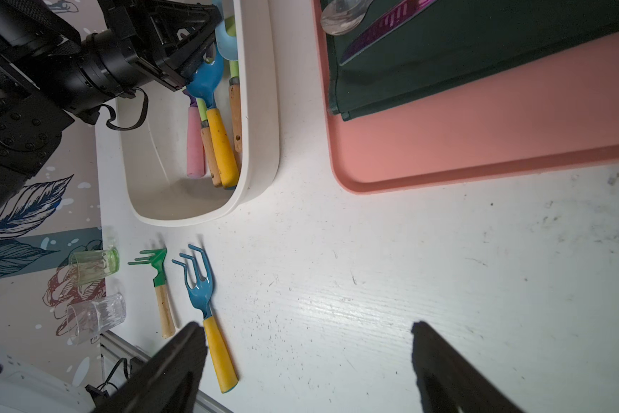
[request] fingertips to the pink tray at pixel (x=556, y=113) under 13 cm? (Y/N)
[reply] N
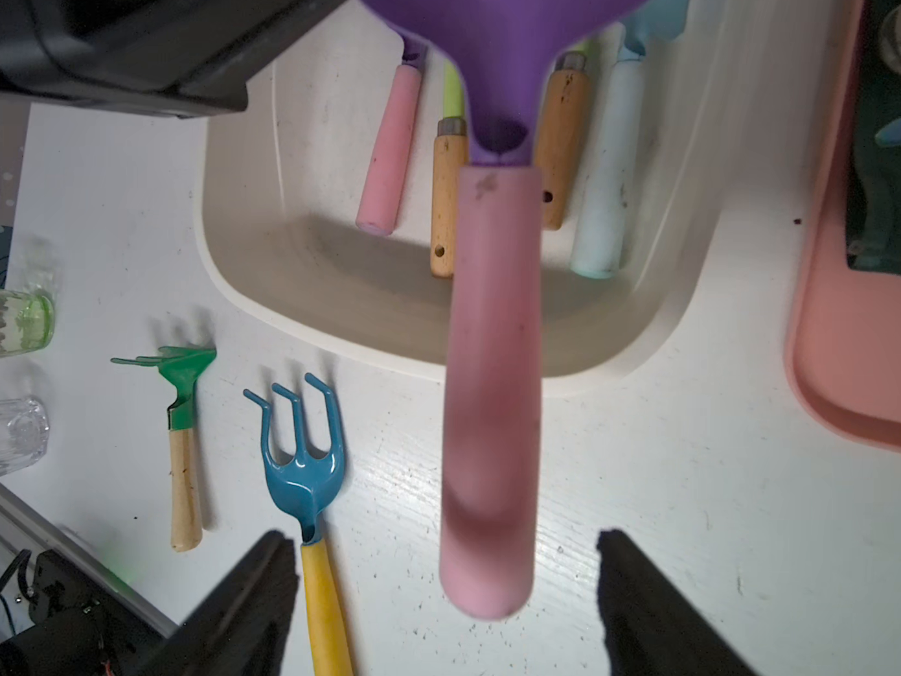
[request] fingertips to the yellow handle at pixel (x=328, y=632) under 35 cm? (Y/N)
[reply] Y
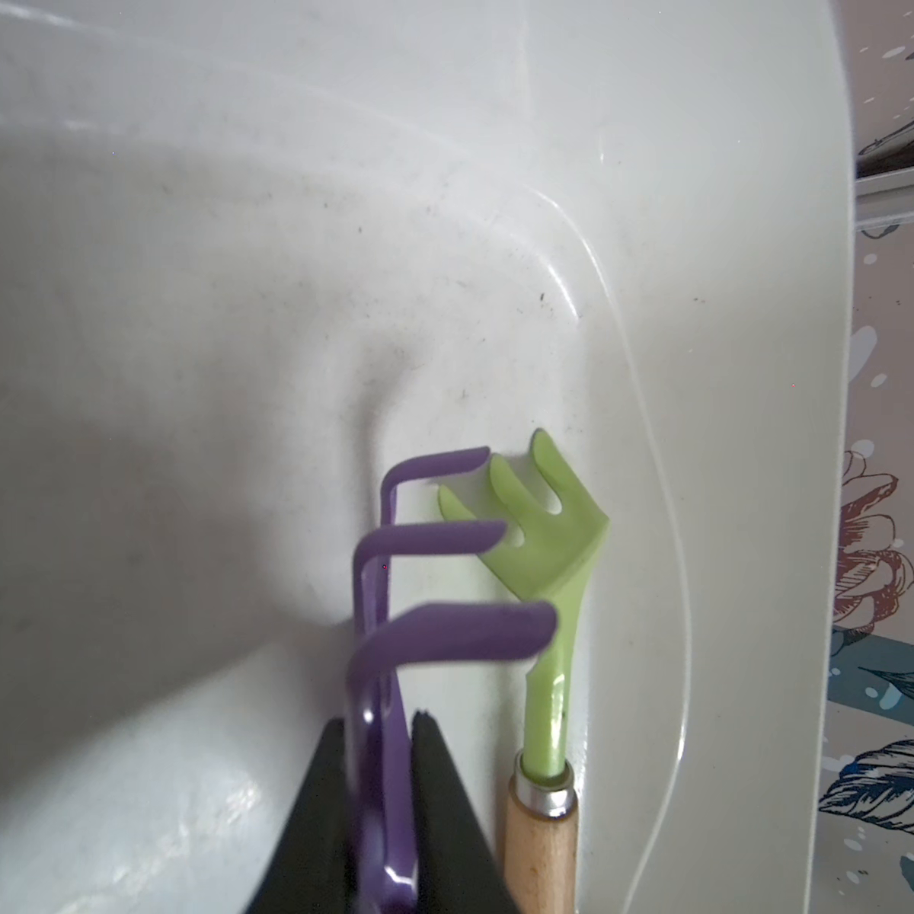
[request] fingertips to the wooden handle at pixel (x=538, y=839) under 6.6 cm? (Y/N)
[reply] N
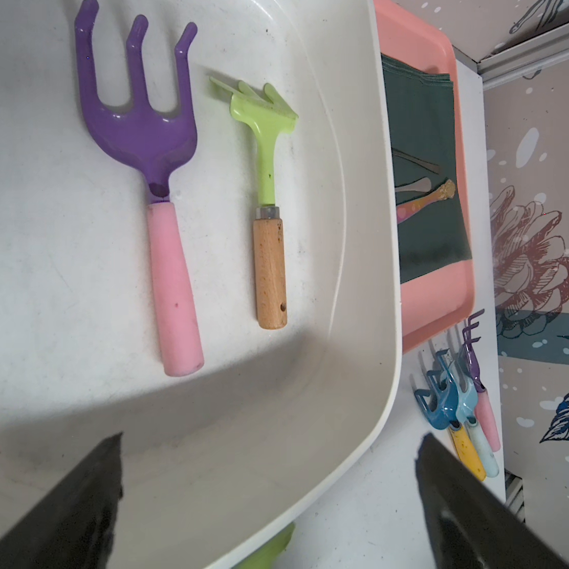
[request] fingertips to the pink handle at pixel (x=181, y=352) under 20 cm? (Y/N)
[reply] Y
